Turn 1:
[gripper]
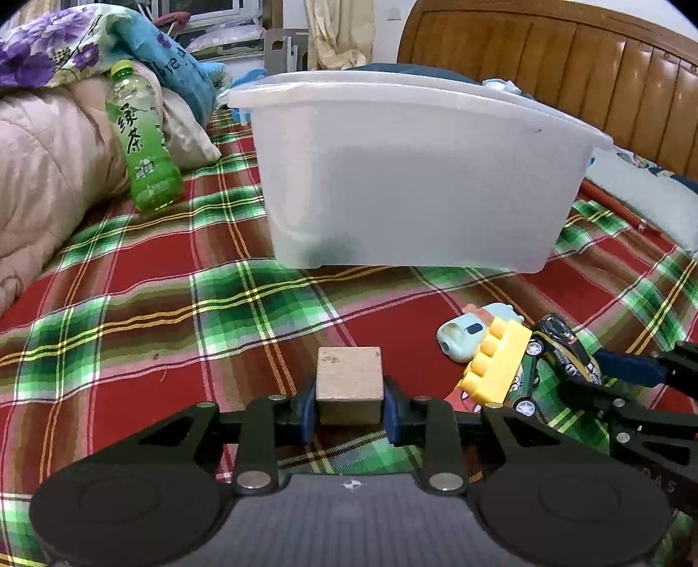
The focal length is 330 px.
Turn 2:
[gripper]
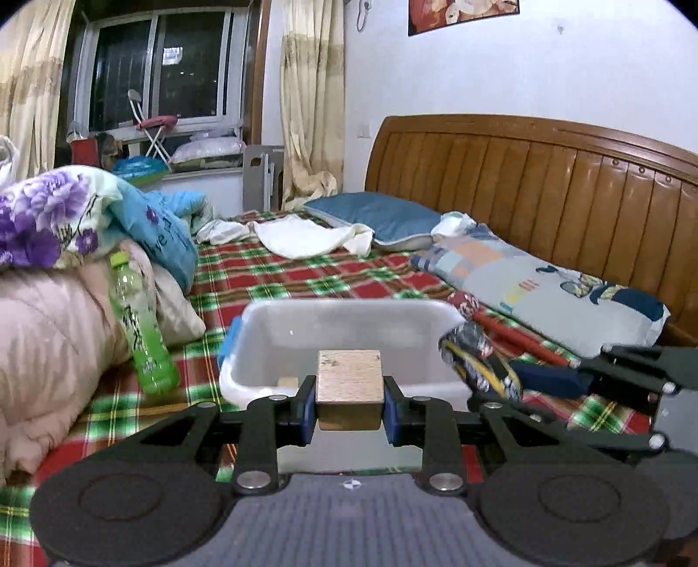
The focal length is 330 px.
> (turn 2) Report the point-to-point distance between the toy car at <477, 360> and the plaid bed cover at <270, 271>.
Approx. 76.2 centimetres
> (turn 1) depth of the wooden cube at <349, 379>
Approx. 12.9 centimetres
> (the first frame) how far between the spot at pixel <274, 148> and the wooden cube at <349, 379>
Approx. 13.9 centimetres
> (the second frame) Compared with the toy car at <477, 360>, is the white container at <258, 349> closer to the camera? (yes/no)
No
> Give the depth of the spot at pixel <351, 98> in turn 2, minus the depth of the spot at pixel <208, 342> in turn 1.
165.5 centimetres
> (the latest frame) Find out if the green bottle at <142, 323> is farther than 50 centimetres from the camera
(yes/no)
No
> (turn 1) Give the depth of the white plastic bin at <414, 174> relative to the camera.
Approx. 18.7 centimetres
